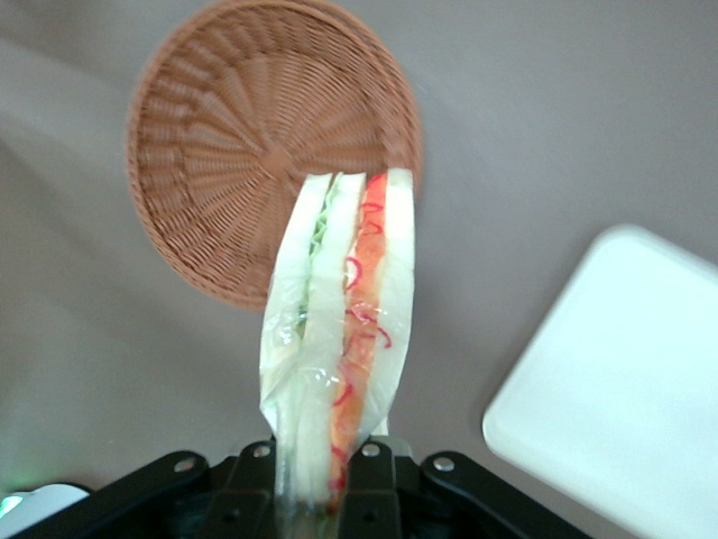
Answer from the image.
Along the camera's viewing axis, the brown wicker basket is 44.1cm out.
